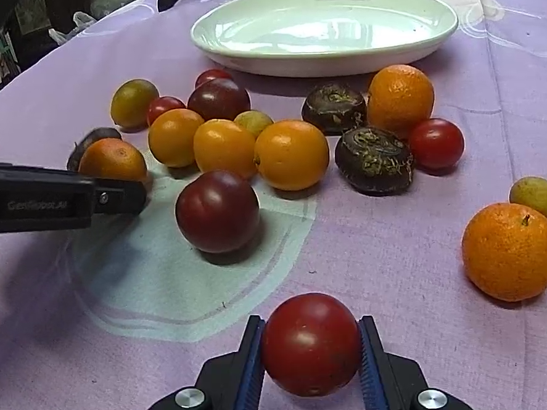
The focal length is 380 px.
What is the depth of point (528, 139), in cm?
21.7
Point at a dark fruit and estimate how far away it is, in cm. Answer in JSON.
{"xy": [218, 213], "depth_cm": 15.9}
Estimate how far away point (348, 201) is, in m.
0.196
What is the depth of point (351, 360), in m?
0.104
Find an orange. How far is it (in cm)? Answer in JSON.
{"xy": [510, 246], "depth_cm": 13.2}
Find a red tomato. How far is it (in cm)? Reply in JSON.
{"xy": [311, 338], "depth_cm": 10.1}
